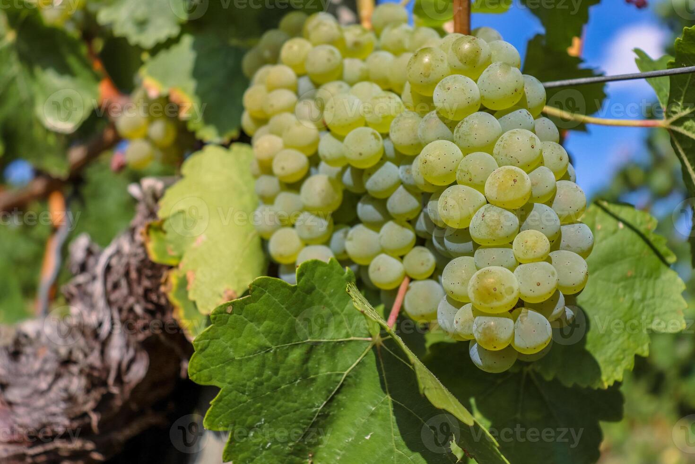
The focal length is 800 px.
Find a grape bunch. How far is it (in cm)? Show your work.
Position in the image: (420, 176)
Edges: (264, 37), (573, 315)
Span in the image = sqrt((573 - 264)**2 + (315 - 37)**2) = 416 px
True span ~ 13.9 cm
Depth = focal length * true span / span in the image = 800 * 13.9 / 416 = 26.7 cm
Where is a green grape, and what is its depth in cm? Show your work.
Position in the image: (518, 149)
Edges: (495, 146), (540, 153)
Span in the image = sqrt((540 - 495)**2 + (153 - 146)**2) = 46 px
True span ~ 1.4 cm
Depth = focal length * true span / span in the image = 800 * 1.4 / 46 = 24.3 cm
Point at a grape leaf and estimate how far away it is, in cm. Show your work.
Position in the image: (618, 299)
Edges: (586, 386), (648, 215)
Span in the image = sqrt((648 - 586)**2 + (386 - 215)**2) = 182 px
True span ~ 6.8 cm
Depth = focal length * true span / span in the image = 800 * 6.8 / 182 = 29.9 cm
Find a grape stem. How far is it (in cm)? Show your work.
Position in the image: (603, 120)
Edges: (542, 111), (666, 126)
Span in the image = sqrt((666 - 542)**2 + (126 - 111)**2) = 125 px
True span ~ 4.7 cm
Depth = focal length * true span / span in the image = 800 * 4.7 / 125 = 30.1 cm
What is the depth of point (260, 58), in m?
0.344
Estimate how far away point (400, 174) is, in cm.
27.5
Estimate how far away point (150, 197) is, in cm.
36.0
